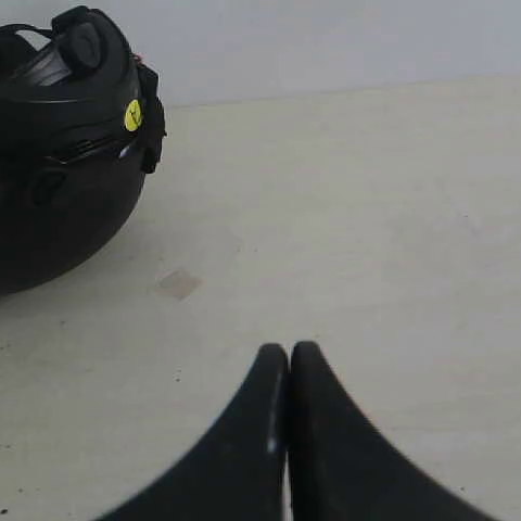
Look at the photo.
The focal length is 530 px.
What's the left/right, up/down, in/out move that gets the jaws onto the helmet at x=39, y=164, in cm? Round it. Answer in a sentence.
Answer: That's 14 cm to the left, 1 cm up and 19 cm forward.
